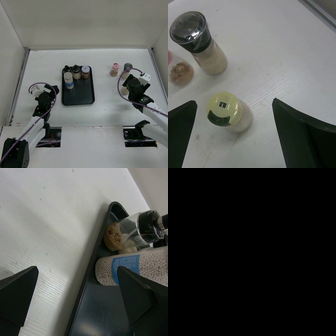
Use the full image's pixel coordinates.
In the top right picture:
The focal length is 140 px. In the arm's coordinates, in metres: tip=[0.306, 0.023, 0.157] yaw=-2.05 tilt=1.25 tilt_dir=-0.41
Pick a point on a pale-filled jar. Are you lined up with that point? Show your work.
Pale-filled jar: at (230, 114)
Where the gripper would land if it went straight down: (241, 110)
Gap right in the picture ≈ -0.014 m
Gap up in the picture ≈ -0.006 m
Picture right, in the arm's axes = (cos(yaw), sin(yaw)) = (cos(-2.05), sin(-2.05)) = (-0.461, -0.887)
Picture up, in the arm's axes = (-sin(yaw), cos(yaw)) = (0.887, -0.461)
Move = gap right * picture right + gap up * picture up = -0.014 * (-0.461, -0.887) + (-0.006) * (0.887, -0.461) = (0.001, 0.015) m
New position = tip + move = (0.306, 0.023) + (0.001, 0.015) = (0.307, 0.038) m
Length of the move = sqrt(0.001^2 + 0.015^2) = 0.015 m
Lined up (within 0.02 m)? 0.015 < 0.02, so yes
